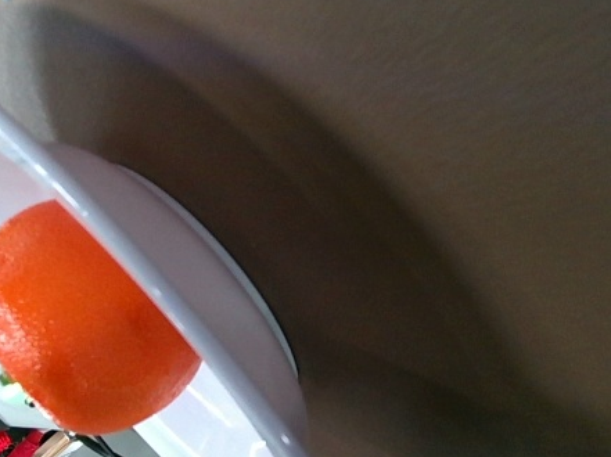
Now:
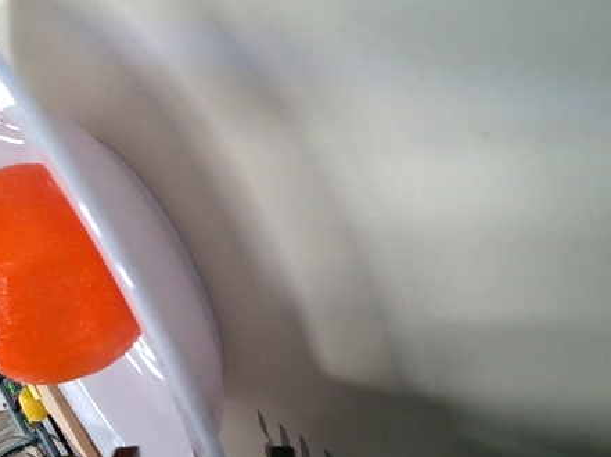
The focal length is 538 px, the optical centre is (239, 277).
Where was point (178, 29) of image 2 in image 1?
out of view
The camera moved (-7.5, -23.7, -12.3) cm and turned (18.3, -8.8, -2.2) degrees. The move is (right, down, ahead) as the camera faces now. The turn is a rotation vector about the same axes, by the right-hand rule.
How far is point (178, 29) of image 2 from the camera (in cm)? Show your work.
Match in image 1: out of view, so can't triangulate
Estimated depth ≈ 11.4 cm
